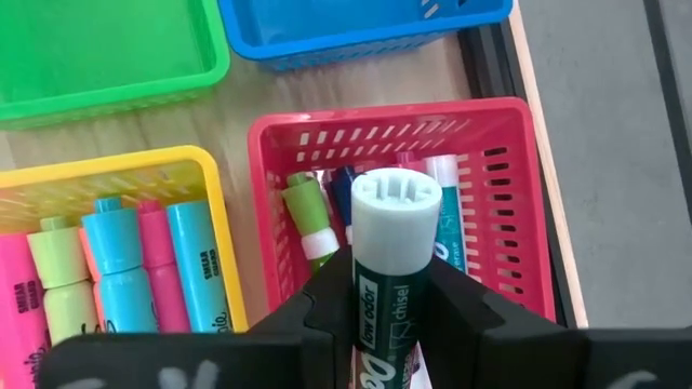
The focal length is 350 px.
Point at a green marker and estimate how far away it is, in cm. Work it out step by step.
Position in the image: (306, 205)
Endpoints: (296, 225), (326, 214)
Apparent size = √((326 - 296)² + (225 - 214)²) = 32 px
Real size ≈ 1.5 cm
Distance = focal length · real size / apparent size = 350 · 1.5 / 32 = 16.4 cm
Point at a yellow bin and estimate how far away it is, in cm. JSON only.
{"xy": [169, 174], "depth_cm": 12.4}
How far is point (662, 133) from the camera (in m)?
1.29
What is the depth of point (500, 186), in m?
0.16
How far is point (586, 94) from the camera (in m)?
1.22
